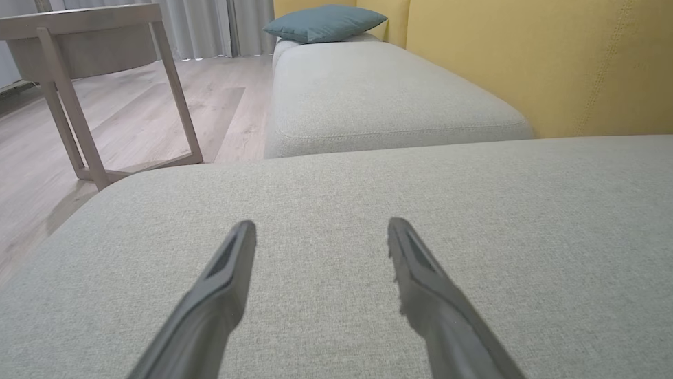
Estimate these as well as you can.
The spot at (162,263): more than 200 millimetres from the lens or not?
yep
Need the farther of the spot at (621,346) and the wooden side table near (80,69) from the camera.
wooden side table near (80,69)
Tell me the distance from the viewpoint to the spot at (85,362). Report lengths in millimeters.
209
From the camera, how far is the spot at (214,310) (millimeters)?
70
